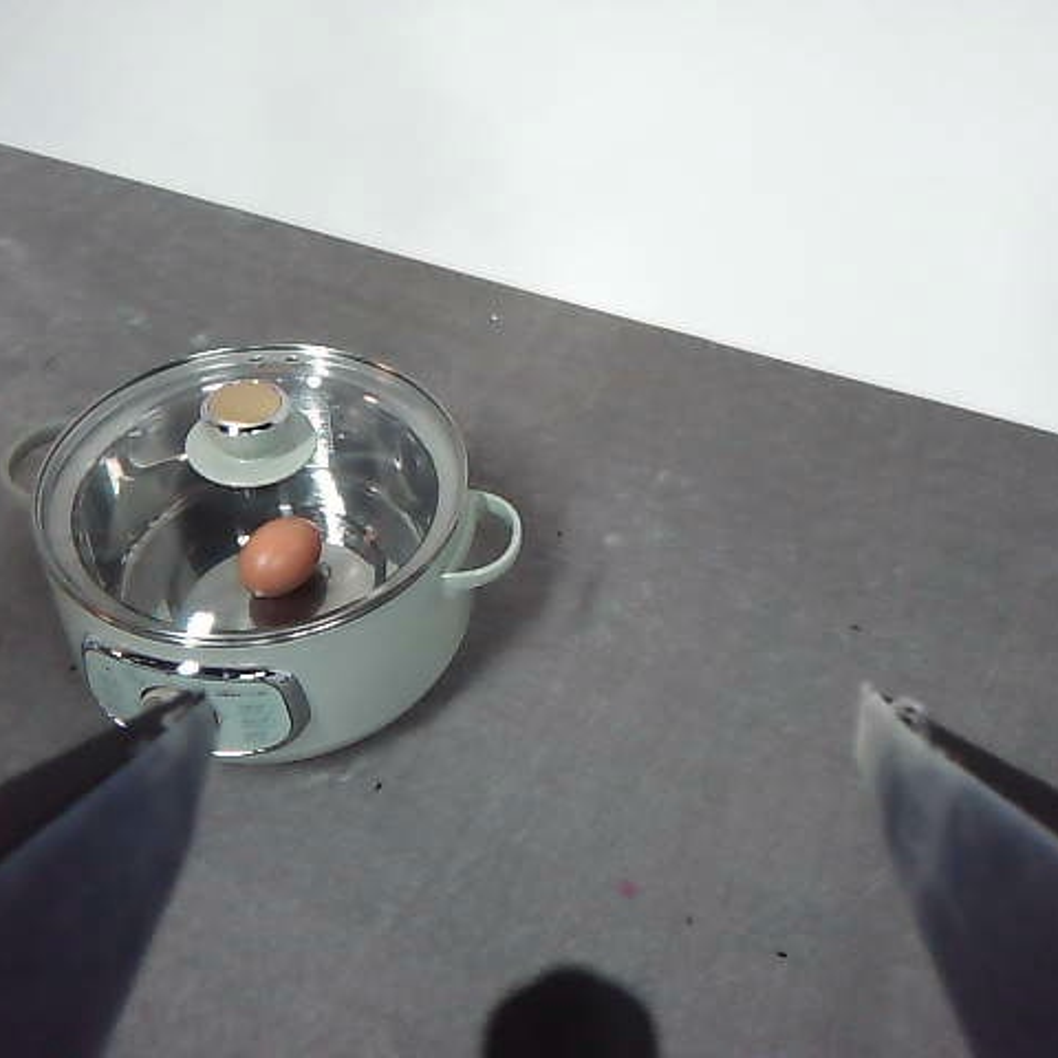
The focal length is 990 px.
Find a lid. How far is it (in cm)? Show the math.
Pixel: (219, 441)
Edge pixels: (36, 495), (463, 495)
Size in pixels = 463 - 36 = 427 px
Actual size ≈ 23.4 cm
Depth = focal length * actual size / size in pixels = 990 * 23.4 / 427 = 54.3 cm
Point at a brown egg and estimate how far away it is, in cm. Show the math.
Pixel: (278, 560)
Edge pixels: (239, 556), (318, 556)
Size in pixels = 318 - 239 = 79 px
Actual size ≈ 4.6 cm
Depth = focal length * actual size / size in pixels = 990 * 4.6 / 79 = 57.6 cm
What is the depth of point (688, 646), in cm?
67.6
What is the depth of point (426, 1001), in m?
0.513
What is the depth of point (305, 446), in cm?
54.2
